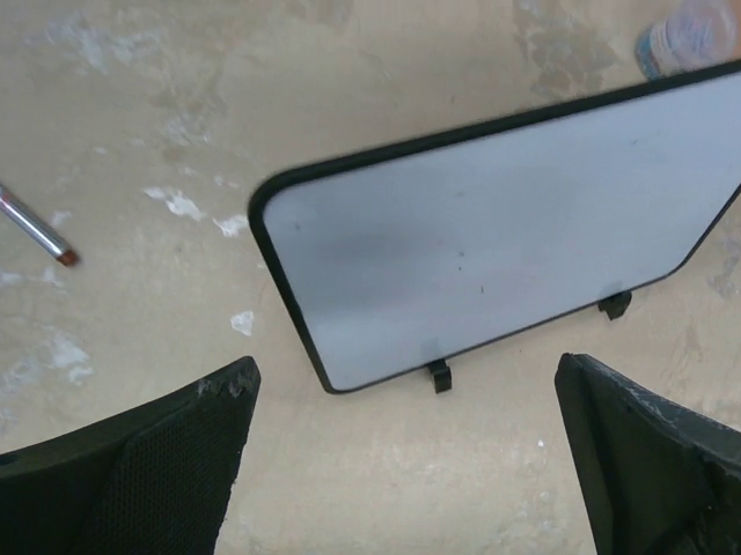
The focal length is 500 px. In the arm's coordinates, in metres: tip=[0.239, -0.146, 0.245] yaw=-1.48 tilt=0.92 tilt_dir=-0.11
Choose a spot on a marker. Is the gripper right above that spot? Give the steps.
Marker: at (36, 222)
Spot straight below the gripper: (363, 339)
Error right in the image ≈ -0.202 m
Error up in the image ≈ 0.072 m
Image right, in the arm's axes = (cos(yaw), sin(yaw)) = (cos(-1.48), sin(-1.48)) = (0.091, -0.996)
Image up, in the arm's axes = (-sin(yaw), cos(yaw)) = (0.996, 0.091)
Move = error right × image right + error up × image up = -0.202 × (0.091, -0.996) + 0.072 × (0.996, 0.091) = (0.053, 0.208) m
New position = tip + move = (0.239, -0.146) + (0.053, 0.208) = (0.292, 0.062) m
Length of the move = √(0.053² + 0.208²) = 0.215 m
Lined up (within 0.02 m)? 0.215 ≥ 0.02, so no
